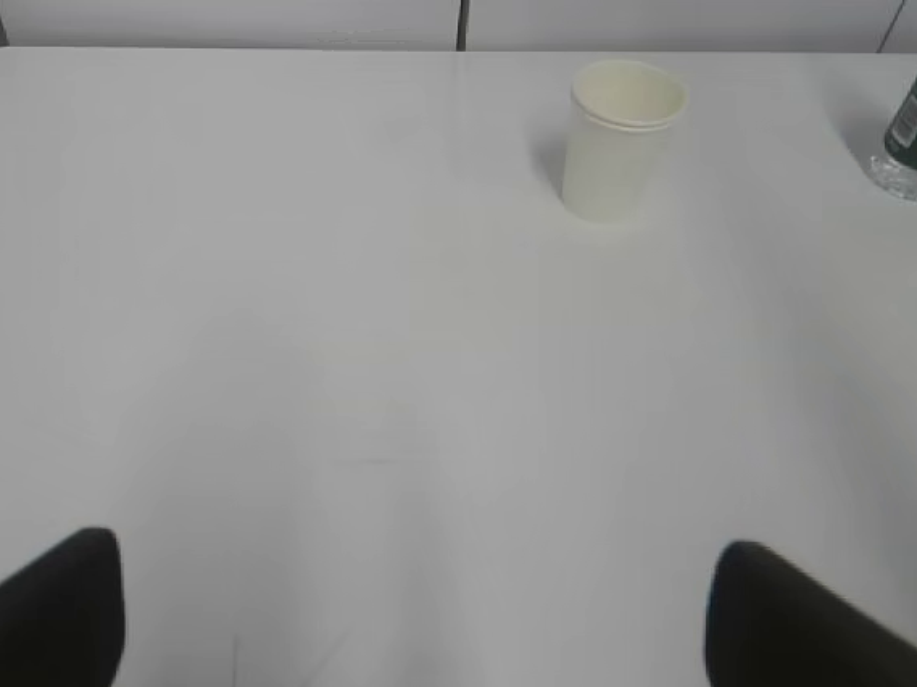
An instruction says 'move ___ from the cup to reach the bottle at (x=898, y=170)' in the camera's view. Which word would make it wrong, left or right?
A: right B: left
B
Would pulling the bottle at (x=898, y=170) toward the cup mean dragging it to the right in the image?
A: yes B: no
B
